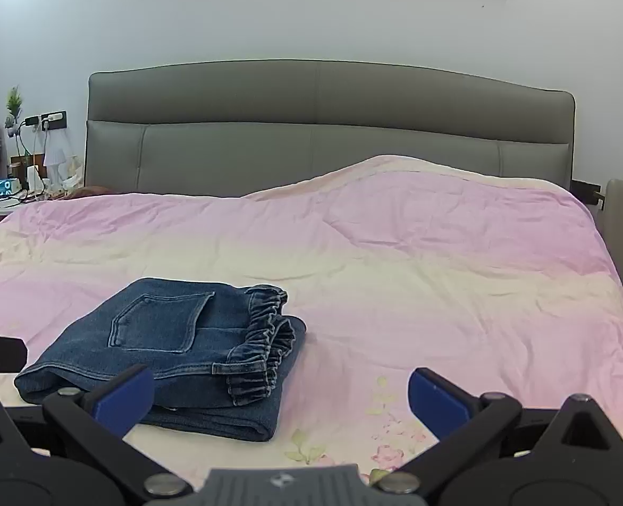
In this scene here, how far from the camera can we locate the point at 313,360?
52.1cm

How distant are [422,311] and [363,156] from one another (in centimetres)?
73.0

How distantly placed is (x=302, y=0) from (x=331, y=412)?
4.665ft

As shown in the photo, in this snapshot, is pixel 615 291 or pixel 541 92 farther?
pixel 541 92

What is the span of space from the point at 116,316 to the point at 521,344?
0.62 metres

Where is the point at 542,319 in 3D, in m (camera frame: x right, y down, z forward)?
(0.422, 0.114, 0.629)

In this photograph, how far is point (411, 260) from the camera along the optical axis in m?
0.82

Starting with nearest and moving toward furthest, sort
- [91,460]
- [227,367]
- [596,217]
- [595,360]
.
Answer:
[91,460] < [227,367] < [595,360] < [596,217]

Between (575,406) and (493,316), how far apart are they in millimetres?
633

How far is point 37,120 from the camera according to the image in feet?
5.37

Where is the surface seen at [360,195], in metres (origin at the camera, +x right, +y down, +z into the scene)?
(0.131, -0.155, 1.062)

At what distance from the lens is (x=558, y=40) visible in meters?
1.17

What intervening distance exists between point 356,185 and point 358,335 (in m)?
0.60

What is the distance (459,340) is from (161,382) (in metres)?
0.44

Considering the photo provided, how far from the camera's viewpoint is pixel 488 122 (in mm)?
1210

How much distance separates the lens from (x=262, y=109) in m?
1.31

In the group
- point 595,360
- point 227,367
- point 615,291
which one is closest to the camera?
point 227,367

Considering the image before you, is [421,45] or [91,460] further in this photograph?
[421,45]

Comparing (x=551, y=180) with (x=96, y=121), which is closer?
(x=551, y=180)

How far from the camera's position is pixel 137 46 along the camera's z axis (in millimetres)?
1446

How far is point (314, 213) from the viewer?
1.03m

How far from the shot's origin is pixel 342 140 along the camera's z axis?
1.27 meters

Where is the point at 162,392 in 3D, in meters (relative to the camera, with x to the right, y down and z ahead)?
(-0.159, 0.150, 0.390)
